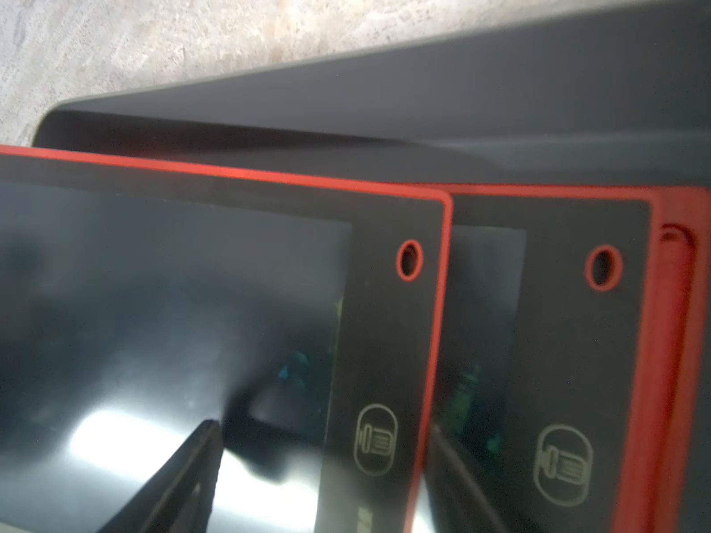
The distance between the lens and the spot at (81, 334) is 9.0 centimetres.
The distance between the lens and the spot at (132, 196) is 9.1 centimetres.
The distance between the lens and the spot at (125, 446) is 8.8 centimetres.
